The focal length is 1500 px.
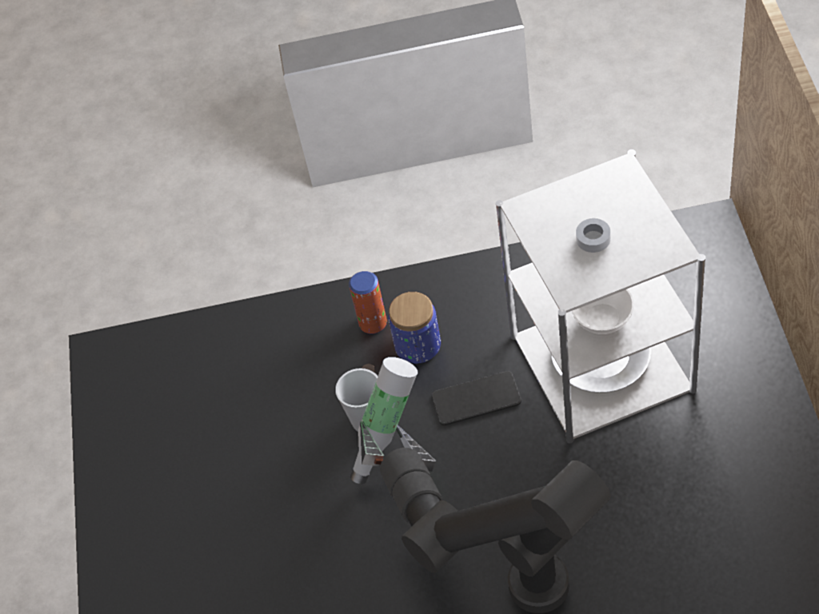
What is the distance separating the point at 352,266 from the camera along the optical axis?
4.021 meters

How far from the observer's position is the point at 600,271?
2356 mm

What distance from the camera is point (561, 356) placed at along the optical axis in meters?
2.413

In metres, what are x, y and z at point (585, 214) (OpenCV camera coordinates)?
(0.285, -0.150, 2.426)

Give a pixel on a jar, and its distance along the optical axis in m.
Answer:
[414, 327], 2.673 m

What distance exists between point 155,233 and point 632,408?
6.305 ft

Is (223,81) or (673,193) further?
(223,81)

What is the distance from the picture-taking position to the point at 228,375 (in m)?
2.801

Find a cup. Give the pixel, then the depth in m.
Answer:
(356,393), 2.685 m

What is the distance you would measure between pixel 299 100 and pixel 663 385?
5.272ft

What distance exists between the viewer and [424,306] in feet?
8.839

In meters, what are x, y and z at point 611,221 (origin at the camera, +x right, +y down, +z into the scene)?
(0.326, -0.139, 2.412)

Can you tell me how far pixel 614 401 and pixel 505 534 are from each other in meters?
0.555

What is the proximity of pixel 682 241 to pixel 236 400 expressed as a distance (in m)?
0.894

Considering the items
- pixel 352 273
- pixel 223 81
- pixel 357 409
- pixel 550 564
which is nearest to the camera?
pixel 550 564

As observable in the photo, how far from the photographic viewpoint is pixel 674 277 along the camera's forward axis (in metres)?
2.811

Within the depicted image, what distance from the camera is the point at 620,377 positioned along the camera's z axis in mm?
2675

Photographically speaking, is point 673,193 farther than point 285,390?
Yes

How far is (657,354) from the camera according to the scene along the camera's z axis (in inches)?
106.53
